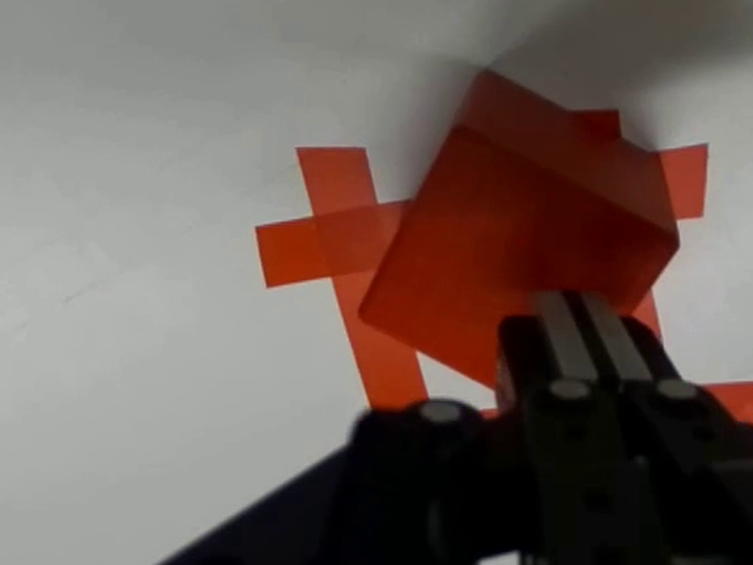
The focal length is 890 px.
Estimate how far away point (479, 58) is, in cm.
21.6
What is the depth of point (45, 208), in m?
0.259
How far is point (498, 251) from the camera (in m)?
0.180
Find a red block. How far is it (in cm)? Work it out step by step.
Location: (540, 215)
Edge pixels: (420, 190), (636, 304)
Apparent span = √((636 − 420)² + (304 − 190)²) = 244 px
Actual span ≈ 4.9 cm
Depth = focal length × actual span ÷ apparent span = 890 × 4.9 ÷ 244 = 17.9 cm
